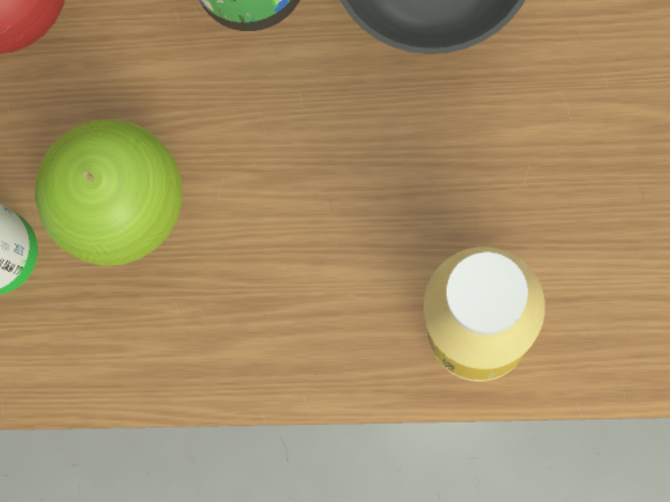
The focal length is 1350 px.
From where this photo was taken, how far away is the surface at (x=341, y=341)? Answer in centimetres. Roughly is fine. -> 66 centimetres
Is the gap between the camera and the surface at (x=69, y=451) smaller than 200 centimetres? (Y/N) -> Y
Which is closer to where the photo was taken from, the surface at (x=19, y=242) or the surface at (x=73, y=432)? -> The surface at (x=19, y=242)
